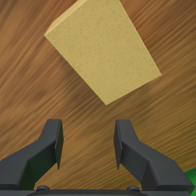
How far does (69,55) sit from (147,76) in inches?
3.53

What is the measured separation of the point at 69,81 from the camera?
0.266m

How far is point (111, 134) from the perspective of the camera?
13.38 inches

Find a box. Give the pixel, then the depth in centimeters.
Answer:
(103, 48), 18.2 centimeters

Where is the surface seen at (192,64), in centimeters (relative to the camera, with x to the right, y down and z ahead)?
(13.2, -4.8, 25.4)

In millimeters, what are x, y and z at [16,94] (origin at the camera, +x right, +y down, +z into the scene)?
(-131, -6, 277)

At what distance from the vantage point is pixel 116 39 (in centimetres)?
17.7

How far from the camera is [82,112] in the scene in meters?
0.304

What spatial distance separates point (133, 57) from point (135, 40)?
0.059ft

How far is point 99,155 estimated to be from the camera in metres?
0.380

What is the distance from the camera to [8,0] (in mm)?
198

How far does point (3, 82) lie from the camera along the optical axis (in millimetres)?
263

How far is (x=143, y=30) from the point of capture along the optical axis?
224 millimetres
